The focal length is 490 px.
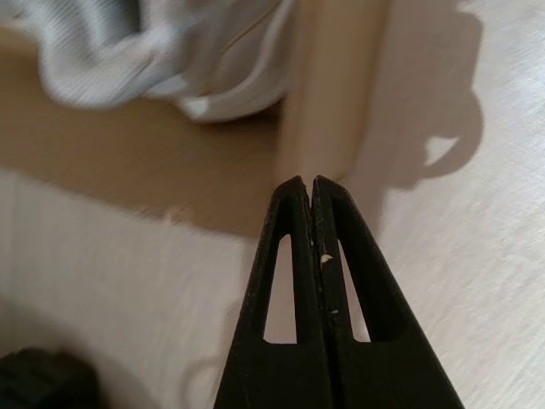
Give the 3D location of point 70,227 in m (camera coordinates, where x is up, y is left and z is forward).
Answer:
(-0.018, 0.156, 0.374)

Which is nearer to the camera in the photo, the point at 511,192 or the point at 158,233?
the point at 511,192

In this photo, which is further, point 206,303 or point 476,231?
point 206,303

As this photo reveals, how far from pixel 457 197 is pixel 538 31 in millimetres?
84

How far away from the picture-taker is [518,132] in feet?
0.735

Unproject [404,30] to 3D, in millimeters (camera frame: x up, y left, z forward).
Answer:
(79, -60, 223)

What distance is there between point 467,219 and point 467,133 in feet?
0.152

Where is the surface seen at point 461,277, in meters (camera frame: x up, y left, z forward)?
(-0.040, -0.104, 0.268)

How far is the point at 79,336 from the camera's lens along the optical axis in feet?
1.426

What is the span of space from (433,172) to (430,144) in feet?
0.049

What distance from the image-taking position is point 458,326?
283 mm

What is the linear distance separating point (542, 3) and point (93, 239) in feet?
1.044

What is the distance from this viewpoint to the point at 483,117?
22.7cm

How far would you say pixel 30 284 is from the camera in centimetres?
43.1

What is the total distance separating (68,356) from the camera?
0.445 m

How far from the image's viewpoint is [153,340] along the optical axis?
15.68 inches

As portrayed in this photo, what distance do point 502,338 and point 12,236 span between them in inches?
14.86

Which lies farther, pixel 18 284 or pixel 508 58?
pixel 18 284

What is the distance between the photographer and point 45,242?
0.395m

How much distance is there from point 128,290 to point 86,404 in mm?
126

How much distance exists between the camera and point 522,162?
0.229 meters
